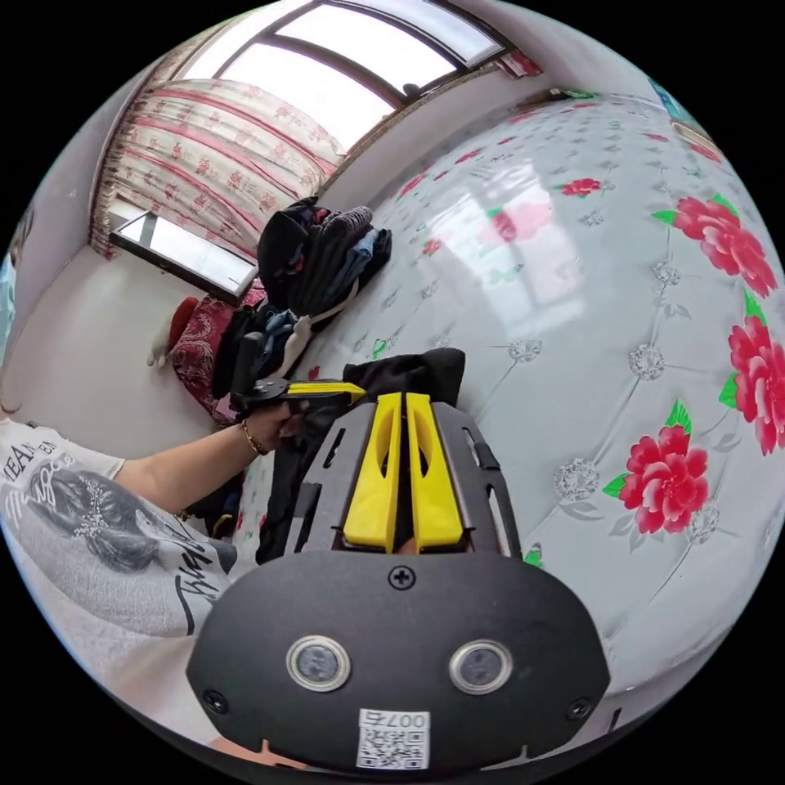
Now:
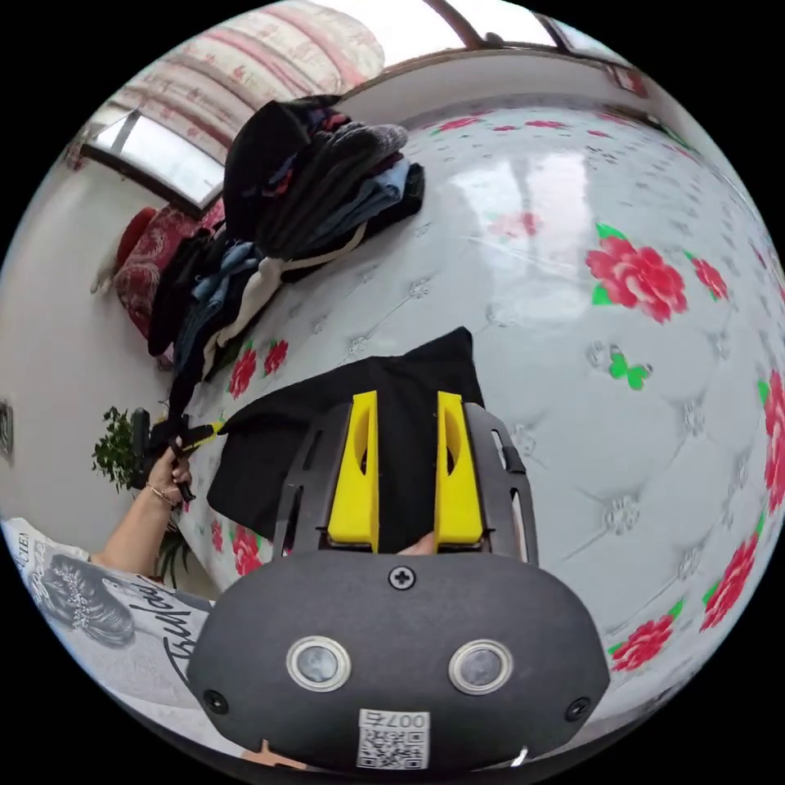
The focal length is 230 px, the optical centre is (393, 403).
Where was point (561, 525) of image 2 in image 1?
[476, 367]
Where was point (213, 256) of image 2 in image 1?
[259, 321]
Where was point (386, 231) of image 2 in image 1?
[372, 281]
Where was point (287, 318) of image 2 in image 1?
[318, 353]
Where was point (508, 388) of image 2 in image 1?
[433, 321]
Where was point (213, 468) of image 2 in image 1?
[266, 477]
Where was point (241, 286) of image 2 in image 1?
[283, 343]
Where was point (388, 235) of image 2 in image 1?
[374, 283]
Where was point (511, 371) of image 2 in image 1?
[434, 313]
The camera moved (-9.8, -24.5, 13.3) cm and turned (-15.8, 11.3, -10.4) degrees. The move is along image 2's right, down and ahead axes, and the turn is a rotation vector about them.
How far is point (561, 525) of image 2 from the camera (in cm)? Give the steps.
In image 1: (476, 367)
Lens distortion: too large to triangulate
Depth by eye ≈ 17.8 cm
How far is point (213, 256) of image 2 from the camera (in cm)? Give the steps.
In image 1: (259, 321)
Lens distortion: too large to triangulate
Depth by eye ≈ 50.8 cm
